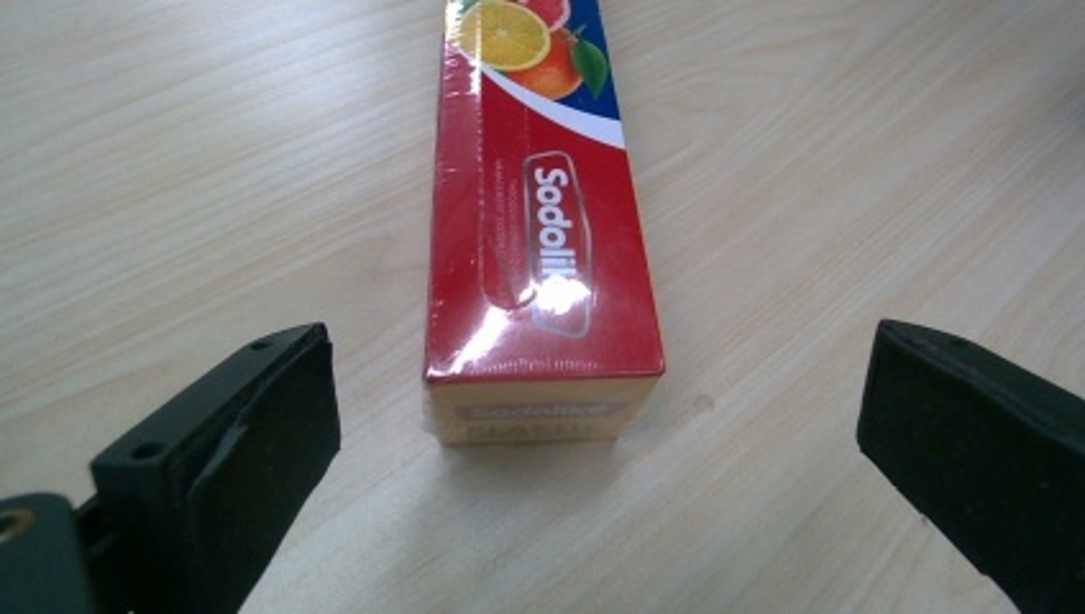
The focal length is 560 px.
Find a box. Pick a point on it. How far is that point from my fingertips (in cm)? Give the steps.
Where the fingertips would meet: at (590, 344), depth ≈ 11.4 cm
Box: at (543, 346), depth ≈ 12.2 cm
Forward = object depth - fingertip depth = 12.2 - 11.4 = 0.8 cm
Right of the fingertips ≈ -0.9 cm
Down from the fingertips ≈ 0.1 cm
Total distance = √(forward² + right² + down²) = √(0.8² + (-0.9)² + 0.1²) = 1.2 cm
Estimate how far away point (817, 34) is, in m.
0.271
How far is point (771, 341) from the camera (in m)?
0.187
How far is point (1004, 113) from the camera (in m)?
0.255
